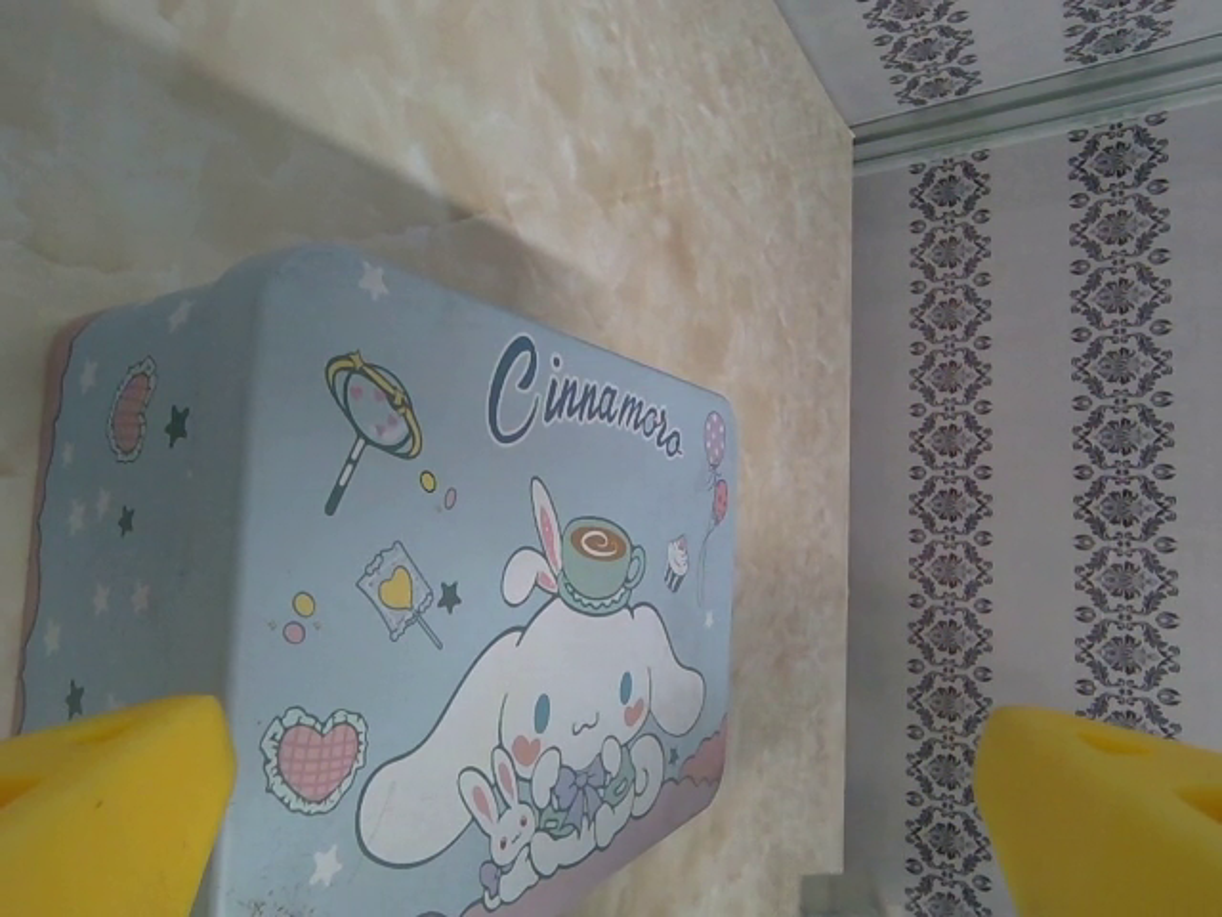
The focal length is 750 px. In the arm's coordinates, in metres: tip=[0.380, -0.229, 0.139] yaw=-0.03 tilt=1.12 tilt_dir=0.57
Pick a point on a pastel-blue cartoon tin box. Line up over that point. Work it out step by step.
Pastel-blue cartoon tin box: at (442, 575)
Where the gripper would land: (346, 693)
Offset right in the picture ≈ 0.020 m
Offset up in the picture ≈ 0.017 m
Picture right, in the arm's axes = (cos(yaw), sin(yaw)) = (cos(-0.03), sin(-0.03)) = (1.000, -0.030)
Picture up, in the arm's axes = (-sin(yaw), cos(yaw)) = (0.030, 1.000)
Move = offset right · picture right + offset up · picture up = 0.020 · (1.000, -0.030) + 0.017 · (0.030, 1.000) = (0.021, 0.016) m
New position = tip + move = (0.380, -0.229) + (0.021, 0.016) = (0.401, -0.213) m
Distance to move = √(0.021² + 0.016²) = 0.026 m
Lined up before moving (within 0.02 m)? 0.026 ≥ 0.02, so no
